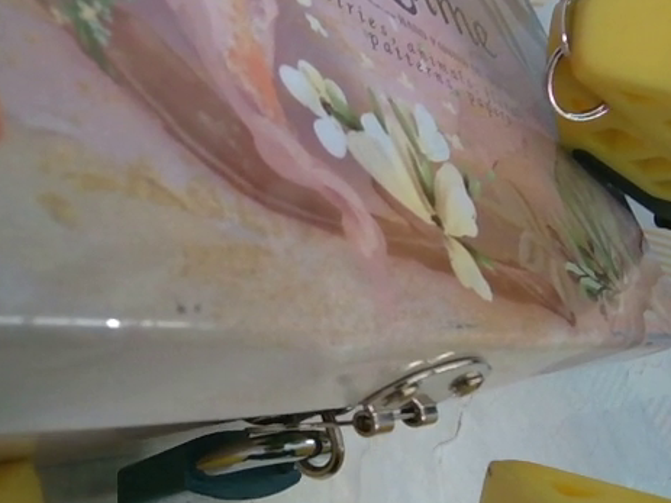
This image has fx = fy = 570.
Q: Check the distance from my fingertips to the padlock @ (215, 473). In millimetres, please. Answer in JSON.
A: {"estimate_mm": 10}
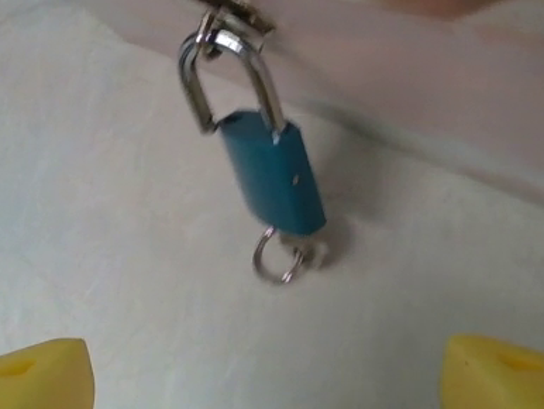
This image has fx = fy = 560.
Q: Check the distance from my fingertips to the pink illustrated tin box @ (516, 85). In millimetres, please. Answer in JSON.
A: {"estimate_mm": 59}
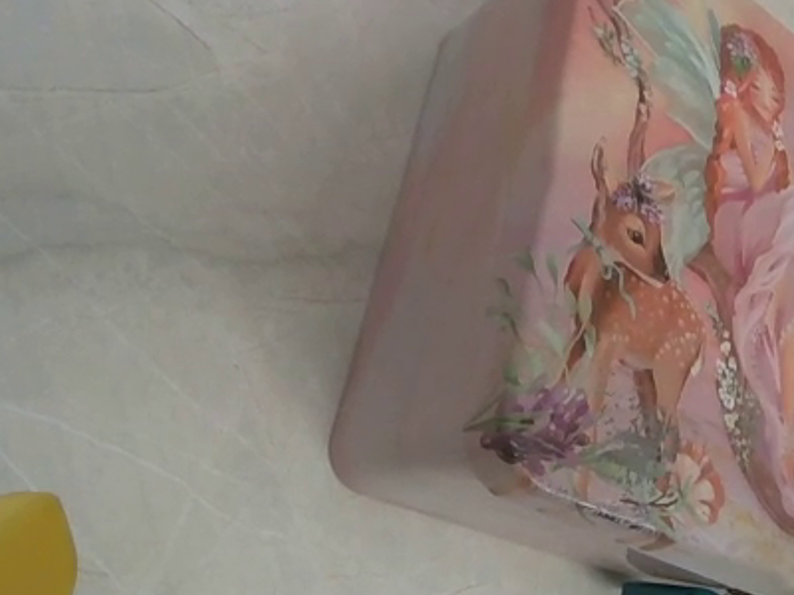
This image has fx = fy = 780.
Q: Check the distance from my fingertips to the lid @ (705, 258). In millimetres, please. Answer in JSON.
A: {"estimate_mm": 134}
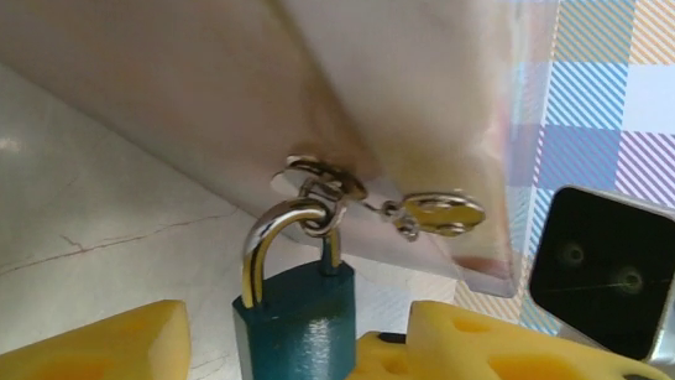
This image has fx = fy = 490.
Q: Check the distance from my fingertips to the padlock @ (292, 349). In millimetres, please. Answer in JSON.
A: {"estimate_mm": 5}
